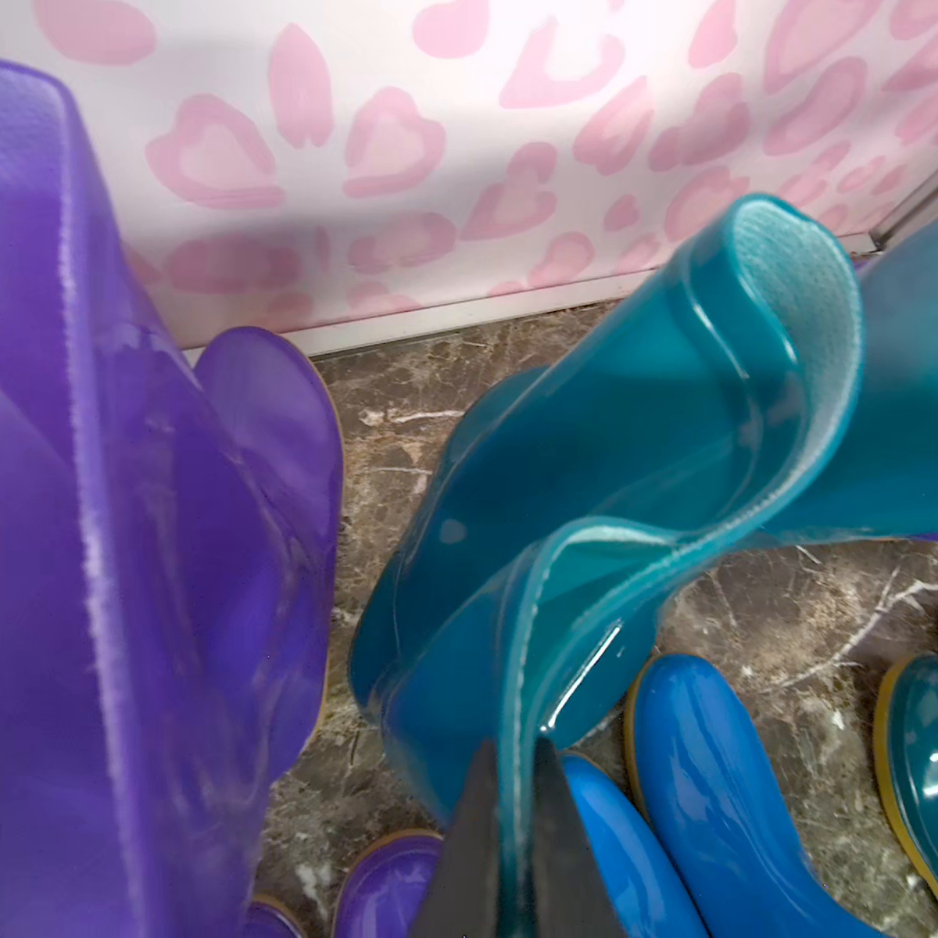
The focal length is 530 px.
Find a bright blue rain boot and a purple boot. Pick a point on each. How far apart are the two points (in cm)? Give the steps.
Bright blue rain boot: pixel (704, 783), depth ≈ 29.5 cm
Purple boot: pixel (386, 884), depth ≈ 25.6 cm
Offset in the image plane ≈ 17.1 cm
Depth offset = 29.5 - 25.6 = 3.9 cm
Straight-line distance = √(offset in the image plane² + depth offset²) = √(17.1² + 3.9²) = 17.5 cm
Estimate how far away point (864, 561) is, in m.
0.429
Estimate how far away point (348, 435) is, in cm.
36.1
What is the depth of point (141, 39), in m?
0.209
